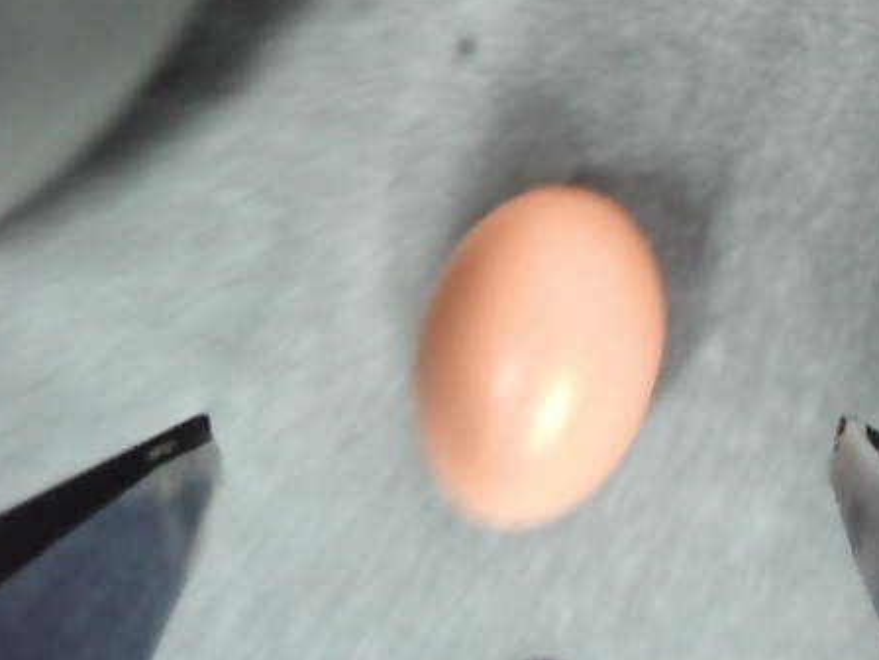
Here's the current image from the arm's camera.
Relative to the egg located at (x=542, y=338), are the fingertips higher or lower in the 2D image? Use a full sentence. The fingertips are lower in the 2D image.
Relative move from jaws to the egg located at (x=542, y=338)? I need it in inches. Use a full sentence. The move that takes the tool tip to the egg located at (x=542, y=338), in its own frame, is 0.1 inches to the right, 0.3 inches up and 0.7 inches forward.
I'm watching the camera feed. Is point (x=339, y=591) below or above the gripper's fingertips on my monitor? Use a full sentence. In the image, point (x=339, y=591) is below the gripper's fingertips.
